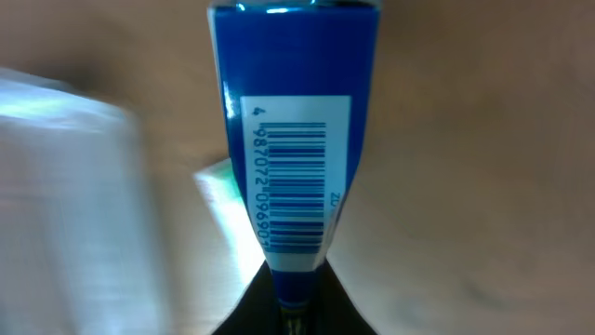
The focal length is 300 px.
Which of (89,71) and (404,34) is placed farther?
(89,71)

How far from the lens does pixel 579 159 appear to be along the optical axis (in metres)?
0.289

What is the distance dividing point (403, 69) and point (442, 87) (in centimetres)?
4.1

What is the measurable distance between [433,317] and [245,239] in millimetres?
213

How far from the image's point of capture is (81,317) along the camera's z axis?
339 millimetres

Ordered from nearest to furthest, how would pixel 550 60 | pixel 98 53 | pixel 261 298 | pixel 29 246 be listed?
1. pixel 261 298
2. pixel 550 60
3. pixel 98 53
4. pixel 29 246

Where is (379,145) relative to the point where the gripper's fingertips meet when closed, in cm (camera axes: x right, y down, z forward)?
(8.5, -5.5, 20.5)

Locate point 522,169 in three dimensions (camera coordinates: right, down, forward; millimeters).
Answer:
(224, 4, 293)

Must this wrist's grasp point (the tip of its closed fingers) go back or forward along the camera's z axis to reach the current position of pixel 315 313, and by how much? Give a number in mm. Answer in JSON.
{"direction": "back", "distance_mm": 24}

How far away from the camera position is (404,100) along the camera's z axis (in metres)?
0.294

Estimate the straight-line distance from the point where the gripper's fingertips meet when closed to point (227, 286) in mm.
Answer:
259

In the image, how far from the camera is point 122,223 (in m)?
0.325

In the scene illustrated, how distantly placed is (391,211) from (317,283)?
25.0cm

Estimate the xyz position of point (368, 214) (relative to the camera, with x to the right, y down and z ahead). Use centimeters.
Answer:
(7.5, 4.9, 30.7)

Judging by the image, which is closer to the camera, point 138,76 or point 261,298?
point 261,298

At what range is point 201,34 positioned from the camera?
0.984 feet

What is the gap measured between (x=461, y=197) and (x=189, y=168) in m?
0.279

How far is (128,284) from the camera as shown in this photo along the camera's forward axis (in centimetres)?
33.1

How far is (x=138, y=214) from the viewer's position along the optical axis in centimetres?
32.2

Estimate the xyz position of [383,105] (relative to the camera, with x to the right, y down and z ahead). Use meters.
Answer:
(0.087, -0.059, 0.296)

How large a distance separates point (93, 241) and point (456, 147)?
395 mm

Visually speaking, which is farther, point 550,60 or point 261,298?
point 550,60

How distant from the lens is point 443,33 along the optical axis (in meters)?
0.286

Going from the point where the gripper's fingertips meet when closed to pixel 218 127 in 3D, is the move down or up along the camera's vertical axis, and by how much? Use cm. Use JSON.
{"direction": "up", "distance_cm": 7.4}

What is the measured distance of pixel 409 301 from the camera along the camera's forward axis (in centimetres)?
31.3

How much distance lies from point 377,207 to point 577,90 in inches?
8.54

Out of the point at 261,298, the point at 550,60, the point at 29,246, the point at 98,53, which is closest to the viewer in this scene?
the point at 261,298
